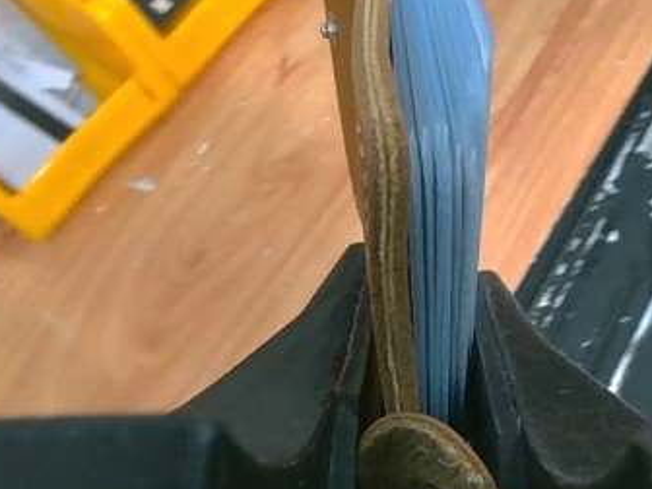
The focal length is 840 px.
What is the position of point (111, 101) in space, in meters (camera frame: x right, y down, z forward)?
(-0.120, -0.082, 0.491)

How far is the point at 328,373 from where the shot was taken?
9.8cm

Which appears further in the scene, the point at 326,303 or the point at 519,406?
the point at 326,303

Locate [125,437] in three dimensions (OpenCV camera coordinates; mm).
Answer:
(-10, 9, 43)

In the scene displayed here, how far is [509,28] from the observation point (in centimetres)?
56.2

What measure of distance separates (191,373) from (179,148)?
0.14 metres

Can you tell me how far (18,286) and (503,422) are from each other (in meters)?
0.47

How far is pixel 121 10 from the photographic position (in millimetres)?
472

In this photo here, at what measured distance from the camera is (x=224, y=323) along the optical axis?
505 mm

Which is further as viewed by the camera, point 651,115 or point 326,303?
point 651,115

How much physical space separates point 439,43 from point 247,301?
412mm

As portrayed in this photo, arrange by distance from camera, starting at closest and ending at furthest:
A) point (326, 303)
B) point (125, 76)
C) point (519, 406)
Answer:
point (519, 406)
point (326, 303)
point (125, 76)

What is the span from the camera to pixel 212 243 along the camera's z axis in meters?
0.52

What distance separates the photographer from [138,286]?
1.671ft

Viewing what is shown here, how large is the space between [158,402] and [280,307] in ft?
0.28

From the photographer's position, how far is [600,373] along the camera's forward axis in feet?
1.64

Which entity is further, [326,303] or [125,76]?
[125,76]

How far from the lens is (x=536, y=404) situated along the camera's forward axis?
87 millimetres

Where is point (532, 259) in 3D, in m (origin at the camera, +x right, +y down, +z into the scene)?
(0.131, 0.009, 0.520)

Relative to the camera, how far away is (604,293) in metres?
0.51

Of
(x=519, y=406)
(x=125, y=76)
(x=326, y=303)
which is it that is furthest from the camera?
(x=125, y=76)

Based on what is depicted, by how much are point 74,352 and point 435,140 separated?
432 millimetres

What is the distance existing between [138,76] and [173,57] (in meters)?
0.02
